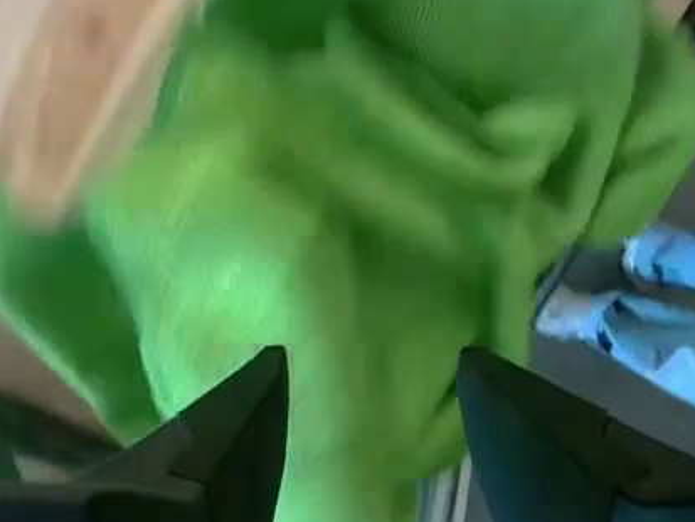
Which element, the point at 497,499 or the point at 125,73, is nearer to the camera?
the point at 497,499

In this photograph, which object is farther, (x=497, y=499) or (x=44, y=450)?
(x=44, y=450)

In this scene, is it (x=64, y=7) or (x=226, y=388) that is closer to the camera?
(x=226, y=388)

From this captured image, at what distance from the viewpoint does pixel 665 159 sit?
188mm

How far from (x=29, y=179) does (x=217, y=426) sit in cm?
24.7

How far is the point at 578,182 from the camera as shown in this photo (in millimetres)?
192

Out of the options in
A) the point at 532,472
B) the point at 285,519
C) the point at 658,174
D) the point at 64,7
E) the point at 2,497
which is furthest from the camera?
the point at 64,7

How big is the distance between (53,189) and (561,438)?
0.268m

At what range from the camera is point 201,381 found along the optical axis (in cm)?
16.1

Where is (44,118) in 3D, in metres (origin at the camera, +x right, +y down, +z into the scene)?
(-0.148, -0.069, 0.260)

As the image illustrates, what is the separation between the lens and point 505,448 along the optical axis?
3.35 inches

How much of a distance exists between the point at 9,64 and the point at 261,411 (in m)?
0.258

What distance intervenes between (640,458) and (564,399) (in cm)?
1.7

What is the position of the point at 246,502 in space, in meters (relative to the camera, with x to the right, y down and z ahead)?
(-0.014, 0.033, 0.073)

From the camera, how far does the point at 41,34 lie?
10.01 inches

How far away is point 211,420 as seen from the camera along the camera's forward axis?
72 millimetres

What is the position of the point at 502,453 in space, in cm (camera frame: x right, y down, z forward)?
(2.4, 3.0, 8.6)

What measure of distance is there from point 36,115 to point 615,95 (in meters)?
0.251

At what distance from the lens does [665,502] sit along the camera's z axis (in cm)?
5.2

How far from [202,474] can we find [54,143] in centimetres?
25.4

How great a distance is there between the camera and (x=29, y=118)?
0.259 meters

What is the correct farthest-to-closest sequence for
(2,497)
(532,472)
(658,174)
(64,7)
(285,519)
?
1. (64,7)
2. (658,174)
3. (285,519)
4. (532,472)
5. (2,497)

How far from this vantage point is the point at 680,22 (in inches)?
11.39
